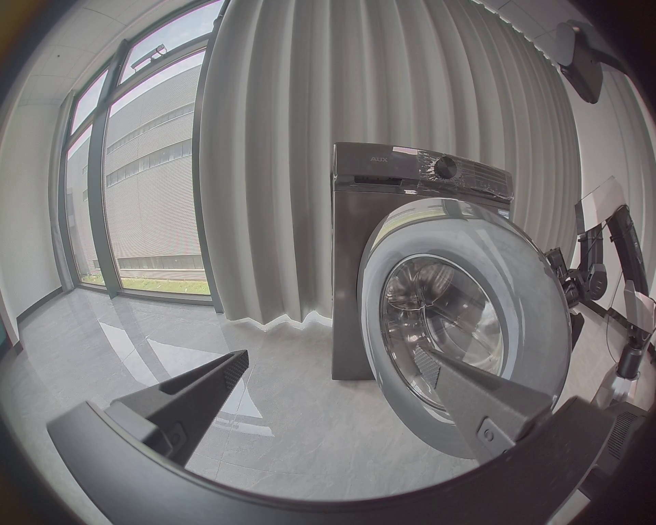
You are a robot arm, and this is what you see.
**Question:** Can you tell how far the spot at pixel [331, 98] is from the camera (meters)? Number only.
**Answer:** 0.639

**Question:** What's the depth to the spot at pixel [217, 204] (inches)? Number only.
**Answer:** 31.5

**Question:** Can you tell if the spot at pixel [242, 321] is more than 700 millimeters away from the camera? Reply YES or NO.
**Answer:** YES.

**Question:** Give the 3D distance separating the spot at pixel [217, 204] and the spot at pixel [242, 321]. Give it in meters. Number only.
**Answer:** 0.715

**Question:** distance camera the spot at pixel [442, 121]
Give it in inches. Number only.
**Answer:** 26.4

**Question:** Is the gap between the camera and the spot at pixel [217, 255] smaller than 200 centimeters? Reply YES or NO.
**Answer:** YES.

